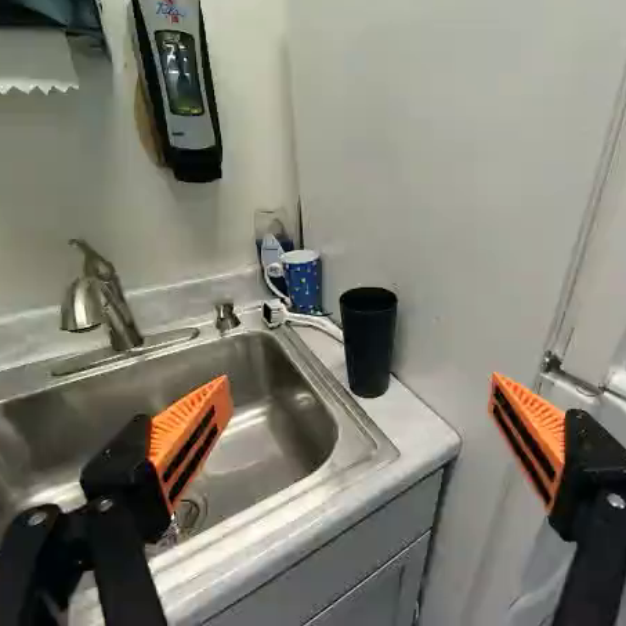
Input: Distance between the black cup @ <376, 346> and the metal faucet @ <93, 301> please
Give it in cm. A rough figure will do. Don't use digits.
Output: thirty-nine centimetres
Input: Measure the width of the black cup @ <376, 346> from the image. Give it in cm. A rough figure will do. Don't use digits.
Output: seven centimetres
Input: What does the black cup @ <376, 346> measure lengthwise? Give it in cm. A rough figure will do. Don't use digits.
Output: eighteen centimetres
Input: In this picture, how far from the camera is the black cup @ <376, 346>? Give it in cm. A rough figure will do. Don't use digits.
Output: forty-nine centimetres
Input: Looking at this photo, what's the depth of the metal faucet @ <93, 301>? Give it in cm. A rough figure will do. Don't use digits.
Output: forty-four centimetres
